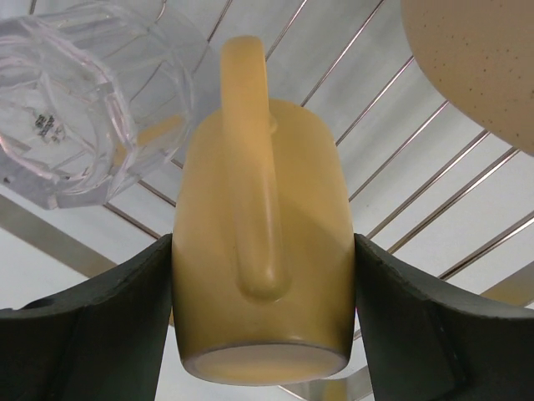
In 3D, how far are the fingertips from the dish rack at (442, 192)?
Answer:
Around 0.137 m.
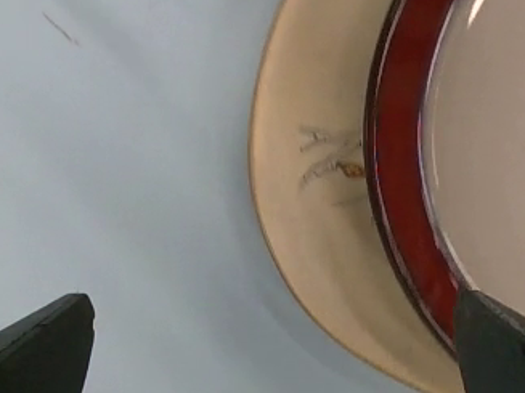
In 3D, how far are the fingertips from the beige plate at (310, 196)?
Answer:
Around 0.107 m.
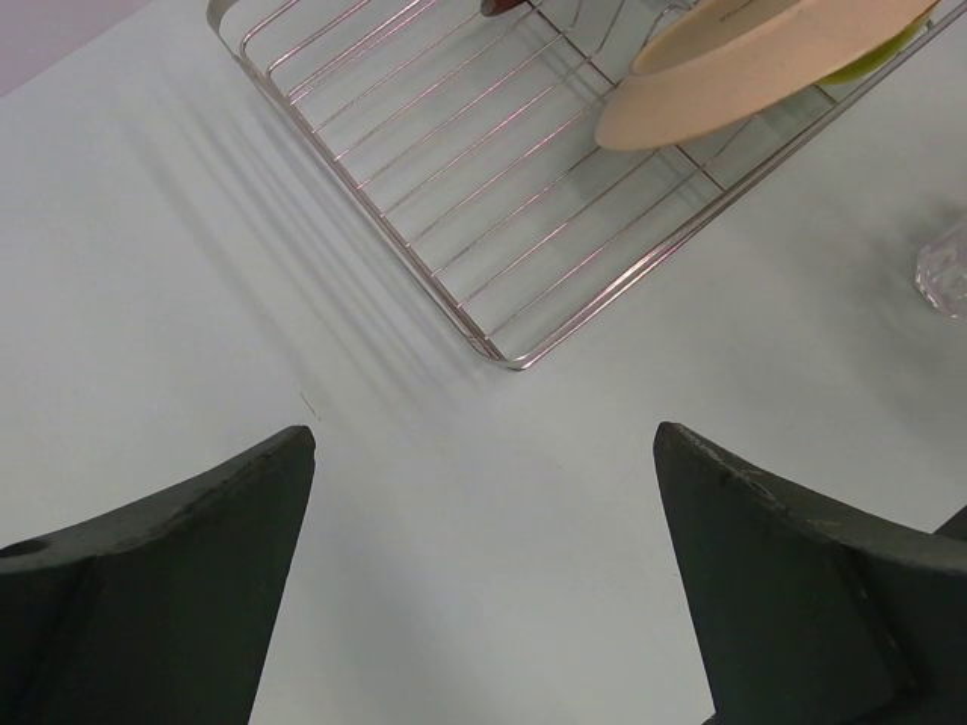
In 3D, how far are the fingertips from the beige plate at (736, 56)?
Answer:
Around 0.246 m.
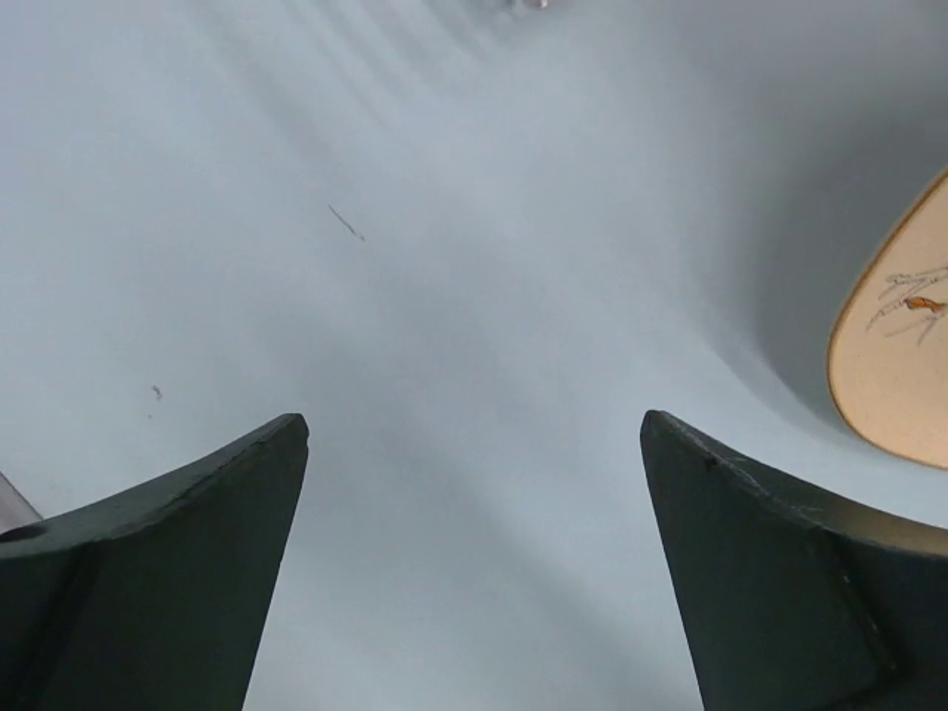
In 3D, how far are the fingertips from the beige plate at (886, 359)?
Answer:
Around 0.195 m.
